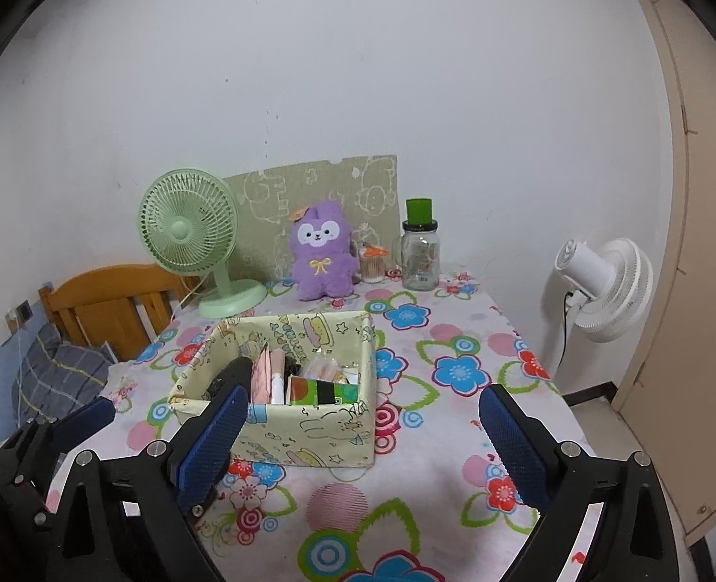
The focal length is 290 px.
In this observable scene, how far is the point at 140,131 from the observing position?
0.559 meters

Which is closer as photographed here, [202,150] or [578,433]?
[578,433]

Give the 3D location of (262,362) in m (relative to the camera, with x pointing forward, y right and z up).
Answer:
(0.304, -0.105, -0.077)

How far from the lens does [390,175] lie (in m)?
0.647

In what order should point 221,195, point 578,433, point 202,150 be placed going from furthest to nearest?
point 202,150 → point 221,195 → point 578,433

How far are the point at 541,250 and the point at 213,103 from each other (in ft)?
3.136

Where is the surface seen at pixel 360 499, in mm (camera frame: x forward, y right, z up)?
(223, 2, -193)

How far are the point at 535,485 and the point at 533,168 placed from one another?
2.592ft

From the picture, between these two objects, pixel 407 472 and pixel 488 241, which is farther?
pixel 488 241

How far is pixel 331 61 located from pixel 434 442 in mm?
752

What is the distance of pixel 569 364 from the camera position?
0.898 meters

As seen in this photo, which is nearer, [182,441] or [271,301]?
[182,441]

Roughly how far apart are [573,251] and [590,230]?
0.823ft

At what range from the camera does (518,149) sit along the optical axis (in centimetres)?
60.2

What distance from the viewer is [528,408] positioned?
291 millimetres

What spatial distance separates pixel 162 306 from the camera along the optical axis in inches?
29.42

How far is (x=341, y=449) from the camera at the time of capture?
0.237 metres

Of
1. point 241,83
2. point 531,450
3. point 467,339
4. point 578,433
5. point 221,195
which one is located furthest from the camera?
point 241,83

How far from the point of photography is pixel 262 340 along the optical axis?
36.4 cm

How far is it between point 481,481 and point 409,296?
0.408 metres

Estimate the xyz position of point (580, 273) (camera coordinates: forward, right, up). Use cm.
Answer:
(55.5, 53.1, 4.9)

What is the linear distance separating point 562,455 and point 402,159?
26.54 inches

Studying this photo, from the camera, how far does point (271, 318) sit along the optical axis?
0.355 m
